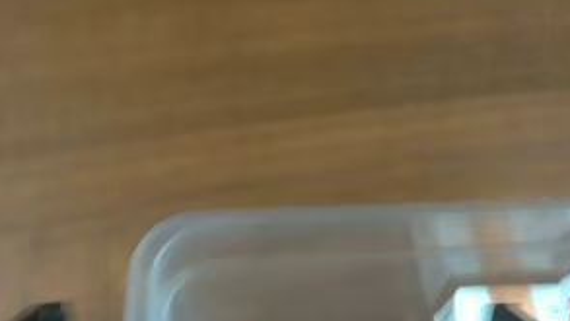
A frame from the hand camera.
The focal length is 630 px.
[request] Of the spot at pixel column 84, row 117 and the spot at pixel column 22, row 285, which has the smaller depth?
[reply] spot at pixel column 22, row 285
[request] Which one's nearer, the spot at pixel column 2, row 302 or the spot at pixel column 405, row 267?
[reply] spot at pixel column 405, row 267
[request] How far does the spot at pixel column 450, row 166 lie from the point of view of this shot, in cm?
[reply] 35.8
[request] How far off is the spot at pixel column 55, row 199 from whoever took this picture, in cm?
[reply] 32.4
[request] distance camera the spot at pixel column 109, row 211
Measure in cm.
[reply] 32.3
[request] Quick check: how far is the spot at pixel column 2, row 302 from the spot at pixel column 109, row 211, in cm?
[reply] 6.4
